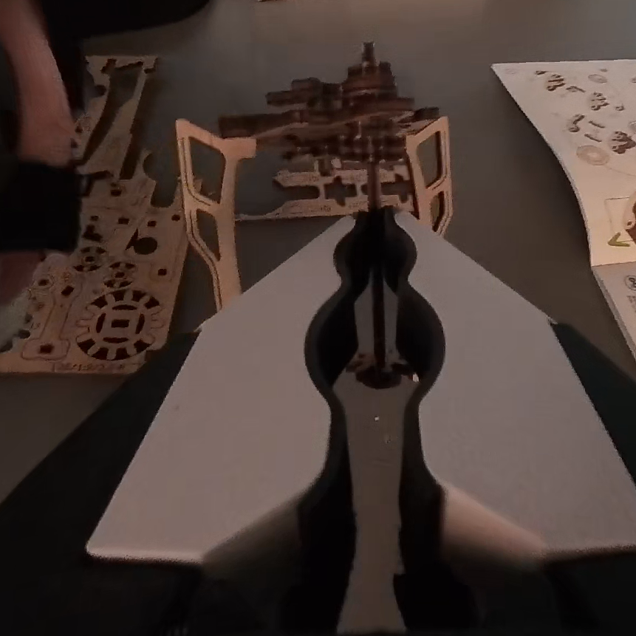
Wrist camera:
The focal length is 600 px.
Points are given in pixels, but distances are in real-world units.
Question: Kindly provide the distance between the spot at pixel <236, 347> and the spot at pixel <86, 433>. A rough figure will do.
Answer: 1 inch.

Question: Tell me the distance from the camera to the spot at pixel <236, 347>. A rough figure will do.
Answer: 4 inches.

Question: Distance of the spot at pixel <241, 103> from the lens? A rough figure will do.
Answer: 12 inches.

